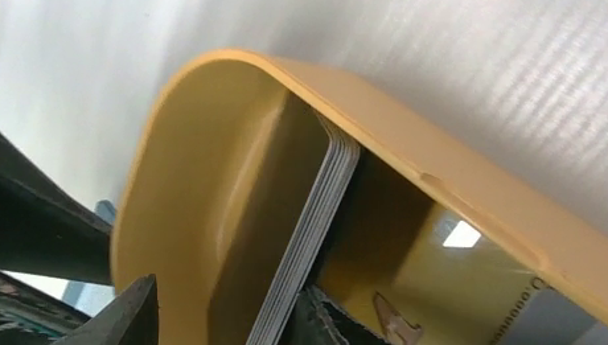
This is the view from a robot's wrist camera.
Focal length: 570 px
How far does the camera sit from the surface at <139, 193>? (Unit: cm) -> 16.7 centimeters
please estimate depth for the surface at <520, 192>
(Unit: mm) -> 124 millimeters
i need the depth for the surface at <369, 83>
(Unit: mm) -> 158 millimeters
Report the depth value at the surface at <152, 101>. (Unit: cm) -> 23.5 centimeters
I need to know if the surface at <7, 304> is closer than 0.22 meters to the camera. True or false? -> true
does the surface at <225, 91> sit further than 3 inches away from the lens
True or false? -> true
